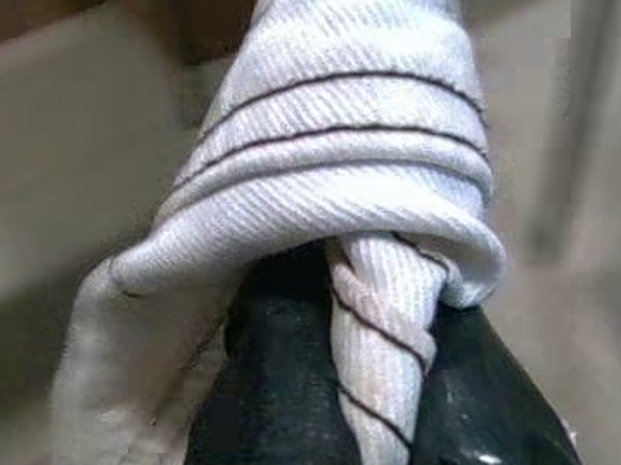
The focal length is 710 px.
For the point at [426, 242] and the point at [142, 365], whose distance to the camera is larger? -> the point at [142, 365]
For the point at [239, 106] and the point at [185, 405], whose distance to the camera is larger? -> the point at [185, 405]
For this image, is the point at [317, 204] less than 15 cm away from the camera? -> yep
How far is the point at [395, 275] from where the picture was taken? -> 6.3 cm
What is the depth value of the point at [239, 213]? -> 6.7 cm
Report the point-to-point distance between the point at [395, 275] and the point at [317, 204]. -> 0.9 cm
